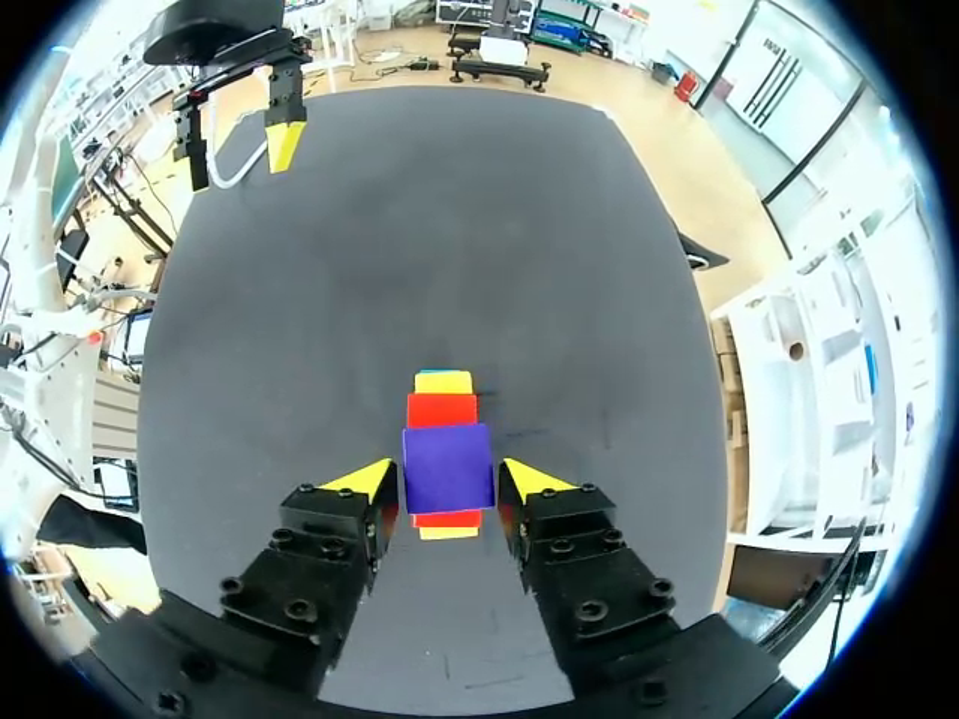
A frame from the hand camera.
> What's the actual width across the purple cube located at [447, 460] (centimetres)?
I'd say 3.1cm.
